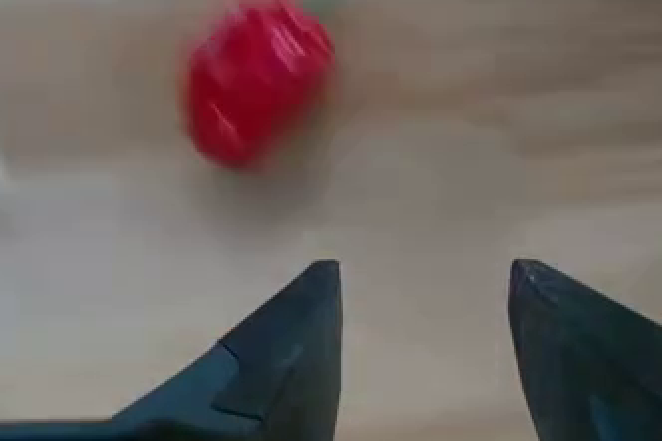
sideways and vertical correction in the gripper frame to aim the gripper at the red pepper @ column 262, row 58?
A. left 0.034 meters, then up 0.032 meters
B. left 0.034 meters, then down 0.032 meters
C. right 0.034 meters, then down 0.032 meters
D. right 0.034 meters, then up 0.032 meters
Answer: A
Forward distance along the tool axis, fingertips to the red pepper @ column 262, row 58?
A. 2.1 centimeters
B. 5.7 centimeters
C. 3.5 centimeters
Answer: C
